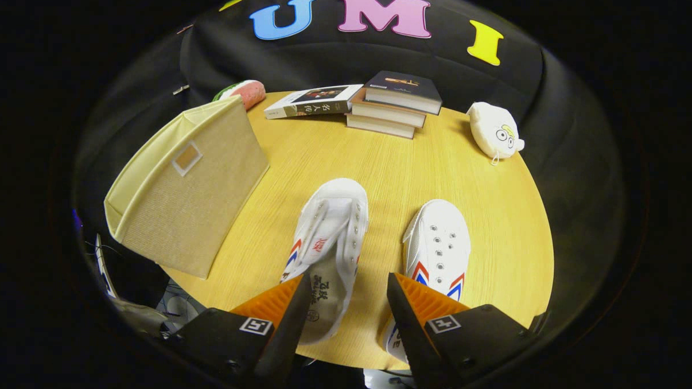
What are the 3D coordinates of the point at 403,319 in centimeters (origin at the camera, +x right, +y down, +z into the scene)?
(3.4, 8.5, 8.5)

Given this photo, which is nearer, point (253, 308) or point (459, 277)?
point (253, 308)

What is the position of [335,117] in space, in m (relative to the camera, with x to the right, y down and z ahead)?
(-0.028, -0.237, 0.466)

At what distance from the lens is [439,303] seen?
8.3cm

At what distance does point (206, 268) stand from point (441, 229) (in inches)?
13.29

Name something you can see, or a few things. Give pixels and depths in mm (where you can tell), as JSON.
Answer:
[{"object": "counter", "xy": [381, 160], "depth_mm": 347}, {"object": "storage box", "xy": [189, 183]}]

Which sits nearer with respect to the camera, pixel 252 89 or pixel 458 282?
pixel 458 282

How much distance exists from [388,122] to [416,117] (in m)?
0.063

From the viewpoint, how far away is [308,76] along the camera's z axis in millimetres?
646

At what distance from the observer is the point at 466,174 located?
1.053 feet

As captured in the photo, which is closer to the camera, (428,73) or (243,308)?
(243,308)

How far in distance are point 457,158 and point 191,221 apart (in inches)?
19.27

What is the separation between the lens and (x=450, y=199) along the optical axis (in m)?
0.282

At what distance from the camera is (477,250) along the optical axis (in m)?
0.219

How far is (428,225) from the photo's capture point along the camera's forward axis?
206 mm

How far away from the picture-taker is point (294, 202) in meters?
0.291

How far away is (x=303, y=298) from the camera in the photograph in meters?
0.113

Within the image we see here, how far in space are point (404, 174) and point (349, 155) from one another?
0.115 meters
